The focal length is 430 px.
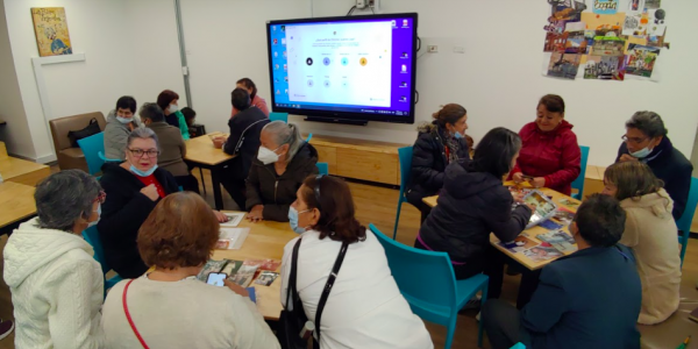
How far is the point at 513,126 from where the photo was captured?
4898mm

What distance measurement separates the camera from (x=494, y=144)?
90.1 inches

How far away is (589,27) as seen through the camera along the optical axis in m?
4.27

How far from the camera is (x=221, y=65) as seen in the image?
6430 millimetres

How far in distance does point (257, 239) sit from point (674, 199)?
108 inches

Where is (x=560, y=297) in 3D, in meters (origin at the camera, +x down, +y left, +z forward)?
(0.51, -0.87, 1.79)

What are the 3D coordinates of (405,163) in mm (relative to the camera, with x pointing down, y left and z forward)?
(-98, -498, 3814)

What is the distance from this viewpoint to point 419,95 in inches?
208

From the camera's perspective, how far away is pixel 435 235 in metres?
2.51

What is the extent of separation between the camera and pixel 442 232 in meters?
2.48

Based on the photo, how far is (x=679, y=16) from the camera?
156 inches

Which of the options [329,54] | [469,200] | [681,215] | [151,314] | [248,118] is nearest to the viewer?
[151,314]

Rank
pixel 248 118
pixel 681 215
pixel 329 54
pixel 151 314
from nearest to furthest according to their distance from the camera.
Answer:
pixel 151 314, pixel 681 215, pixel 248 118, pixel 329 54

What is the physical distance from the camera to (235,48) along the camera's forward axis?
623cm

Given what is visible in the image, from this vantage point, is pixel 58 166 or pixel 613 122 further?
pixel 58 166

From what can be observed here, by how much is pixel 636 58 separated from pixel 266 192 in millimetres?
3774

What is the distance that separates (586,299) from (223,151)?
352 cm

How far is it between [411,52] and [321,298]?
3827mm

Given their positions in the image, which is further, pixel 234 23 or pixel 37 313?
pixel 234 23

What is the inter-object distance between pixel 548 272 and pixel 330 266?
94 centimetres

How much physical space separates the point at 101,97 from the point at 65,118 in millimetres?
1384

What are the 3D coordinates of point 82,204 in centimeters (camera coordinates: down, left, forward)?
(12, 105, 171)
